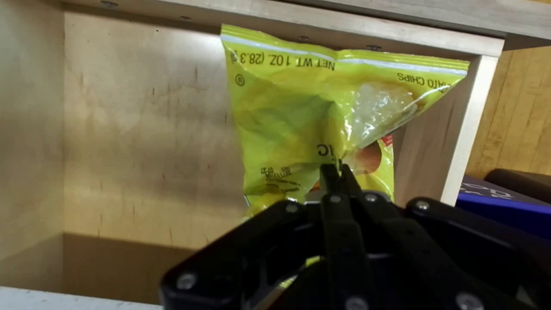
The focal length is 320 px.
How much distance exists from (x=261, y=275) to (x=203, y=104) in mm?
231

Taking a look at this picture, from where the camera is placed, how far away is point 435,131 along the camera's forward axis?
256 mm

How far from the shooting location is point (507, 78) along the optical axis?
996 millimetres

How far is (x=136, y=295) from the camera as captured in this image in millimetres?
352

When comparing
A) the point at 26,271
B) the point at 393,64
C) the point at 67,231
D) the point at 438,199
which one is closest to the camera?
the point at 393,64

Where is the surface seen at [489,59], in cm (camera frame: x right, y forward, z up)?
(14.6, 21.7, 6.6)

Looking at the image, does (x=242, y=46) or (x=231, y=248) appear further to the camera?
(x=242, y=46)

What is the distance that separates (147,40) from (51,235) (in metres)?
0.22

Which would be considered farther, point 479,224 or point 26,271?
point 26,271

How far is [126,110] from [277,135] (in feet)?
0.70

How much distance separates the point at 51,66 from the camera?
0.29 meters

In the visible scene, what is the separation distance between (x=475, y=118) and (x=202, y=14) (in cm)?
20.9

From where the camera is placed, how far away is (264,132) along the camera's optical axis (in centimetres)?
16.3

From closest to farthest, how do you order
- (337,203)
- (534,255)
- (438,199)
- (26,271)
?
(534,255)
(337,203)
(438,199)
(26,271)

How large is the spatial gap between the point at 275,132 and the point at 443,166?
0.490ft

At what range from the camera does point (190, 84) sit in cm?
30.4

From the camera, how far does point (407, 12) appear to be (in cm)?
19.5

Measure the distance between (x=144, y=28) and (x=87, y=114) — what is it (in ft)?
0.34

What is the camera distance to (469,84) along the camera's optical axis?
22.1 centimetres

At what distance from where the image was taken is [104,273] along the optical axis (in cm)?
34.5

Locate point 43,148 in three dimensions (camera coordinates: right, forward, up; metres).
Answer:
(-0.217, 0.292, 0.006)

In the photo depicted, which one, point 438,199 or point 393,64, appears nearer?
point 393,64

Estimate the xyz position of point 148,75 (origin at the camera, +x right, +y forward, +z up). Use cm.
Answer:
(-12.3, 30.2, 7.6)
